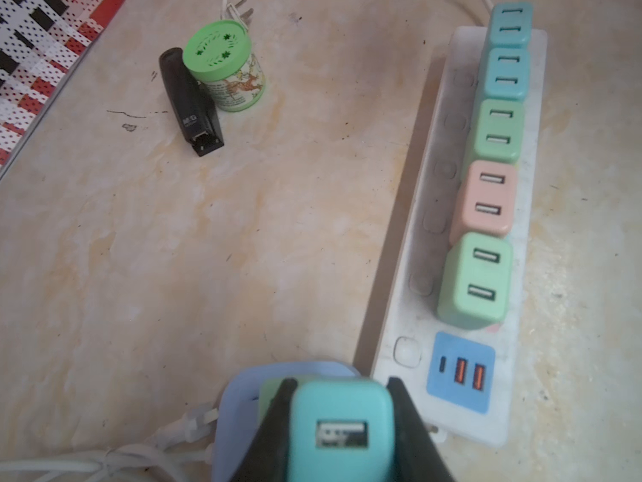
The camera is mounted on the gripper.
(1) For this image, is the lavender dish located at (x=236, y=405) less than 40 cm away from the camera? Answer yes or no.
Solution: Yes
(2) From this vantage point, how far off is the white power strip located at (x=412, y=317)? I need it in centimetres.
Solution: Approximately 18.1 cm
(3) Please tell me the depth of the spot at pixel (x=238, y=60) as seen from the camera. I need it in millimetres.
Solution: Approximately 278 mm
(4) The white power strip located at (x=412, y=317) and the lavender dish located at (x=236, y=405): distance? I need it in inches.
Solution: Approximately 4.9 in
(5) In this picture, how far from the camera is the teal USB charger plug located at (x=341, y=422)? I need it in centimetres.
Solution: Approximately 7.2 cm
